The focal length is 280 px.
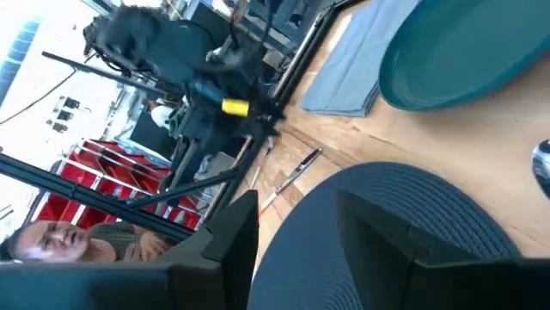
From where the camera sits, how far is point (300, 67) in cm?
76.6

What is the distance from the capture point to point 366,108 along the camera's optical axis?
0.411 m

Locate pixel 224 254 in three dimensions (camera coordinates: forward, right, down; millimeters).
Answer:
(60, -10, 21)

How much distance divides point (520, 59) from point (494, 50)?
0.044 metres

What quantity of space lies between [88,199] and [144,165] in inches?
101.62

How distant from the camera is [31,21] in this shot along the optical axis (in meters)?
3.059

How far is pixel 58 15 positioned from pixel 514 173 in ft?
13.906

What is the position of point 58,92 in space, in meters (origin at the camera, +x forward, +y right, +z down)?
(3.243, -2.520, -0.741)

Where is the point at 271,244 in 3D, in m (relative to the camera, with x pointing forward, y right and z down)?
(0.469, -0.002, 0.147)

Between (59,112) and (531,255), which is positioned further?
(59,112)

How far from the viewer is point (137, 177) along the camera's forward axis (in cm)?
307.3

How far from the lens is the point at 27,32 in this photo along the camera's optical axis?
3068mm

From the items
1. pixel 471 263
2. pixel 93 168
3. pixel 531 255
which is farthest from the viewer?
pixel 93 168

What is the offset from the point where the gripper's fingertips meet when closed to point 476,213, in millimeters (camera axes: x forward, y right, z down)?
(102, 145, 26)

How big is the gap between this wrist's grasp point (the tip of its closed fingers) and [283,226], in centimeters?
37.1

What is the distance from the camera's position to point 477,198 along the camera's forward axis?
0.715 feet

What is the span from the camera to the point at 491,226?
0.653ft

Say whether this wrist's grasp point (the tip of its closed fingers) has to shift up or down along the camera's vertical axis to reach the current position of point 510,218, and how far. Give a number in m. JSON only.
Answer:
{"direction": "down", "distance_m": 0.025}

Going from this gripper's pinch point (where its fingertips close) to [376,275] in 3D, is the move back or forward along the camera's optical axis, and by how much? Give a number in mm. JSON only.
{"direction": "back", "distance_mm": 35}

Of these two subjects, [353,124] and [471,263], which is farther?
[353,124]

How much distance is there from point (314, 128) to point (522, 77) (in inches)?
13.19

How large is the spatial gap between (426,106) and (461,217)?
0.384 ft

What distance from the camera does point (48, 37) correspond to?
3156 millimetres

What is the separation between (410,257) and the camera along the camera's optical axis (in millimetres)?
60

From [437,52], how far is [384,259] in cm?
34.1

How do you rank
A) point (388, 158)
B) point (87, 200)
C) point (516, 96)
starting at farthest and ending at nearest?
point (87, 200), point (388, 158), point (516, 96)

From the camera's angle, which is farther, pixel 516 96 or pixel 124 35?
pixel 124 35
